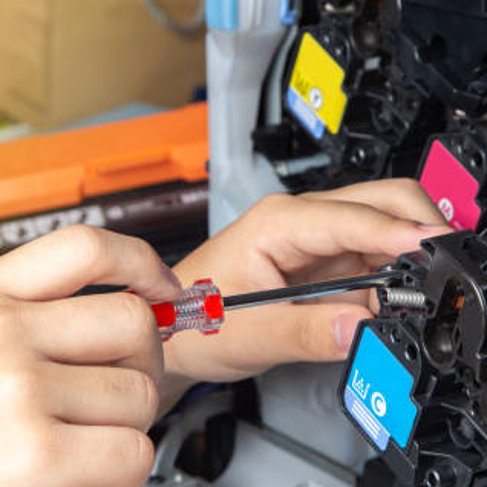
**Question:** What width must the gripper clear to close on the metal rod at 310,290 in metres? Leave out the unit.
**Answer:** 0.004

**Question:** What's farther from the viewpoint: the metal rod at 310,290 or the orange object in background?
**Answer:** orange object in background

